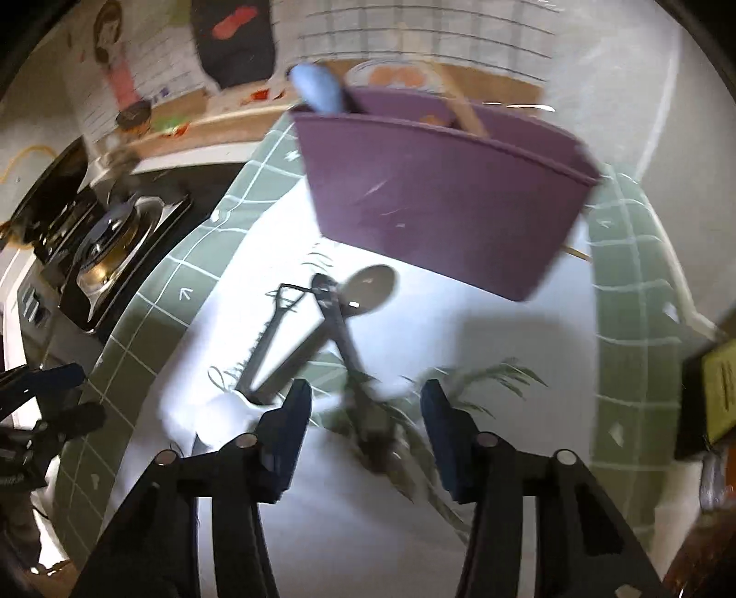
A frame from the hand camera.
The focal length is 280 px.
The spot at pixel (187, 204) vs the dark slotted utensil at pixel (341, 331): is the first one farther from the camera? True or false?
Answer: true
Camera distance of the blue handle at pixel (320, 88)?
Answer: 14.7 centimetres
the depth at the metal spoon at pixel (370, 285)?
Answer: 19.6 centimetres
Judging by depth only, is the spot at pixel (431, 221) nearer to the viewer than the spot at pixel (459, 280)? True or false?
Answer: true
I want to know how far the spot at pixel (269, 538) is from the camera.
Answer: 11.1 centimetres
in the picture how much farther away the spot at pixel (253, 89) is than the spot at pixel (490, 427)
Answer: 15.2 centimetres
depth of the spot at pixel (434, 397)
Answer: 9.9 centimetres
